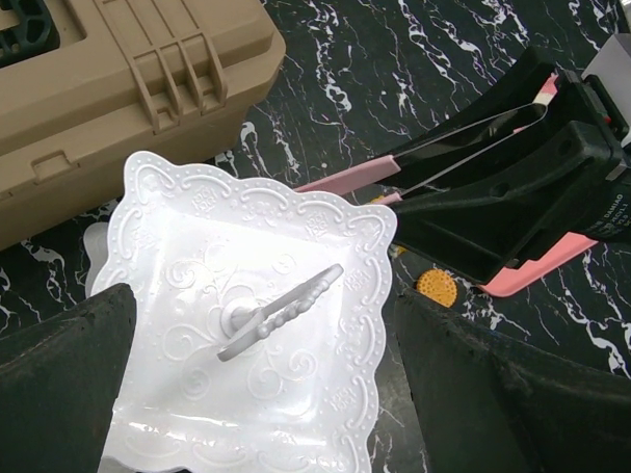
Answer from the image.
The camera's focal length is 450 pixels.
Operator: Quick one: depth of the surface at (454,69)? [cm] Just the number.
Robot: 63.5
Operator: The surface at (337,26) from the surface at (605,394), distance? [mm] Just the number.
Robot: 616
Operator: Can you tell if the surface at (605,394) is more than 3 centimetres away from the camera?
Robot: yes
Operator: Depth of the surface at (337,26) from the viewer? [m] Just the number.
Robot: 0.604
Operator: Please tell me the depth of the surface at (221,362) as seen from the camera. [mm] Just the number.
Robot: 214
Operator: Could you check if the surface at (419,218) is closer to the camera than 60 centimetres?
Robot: yes
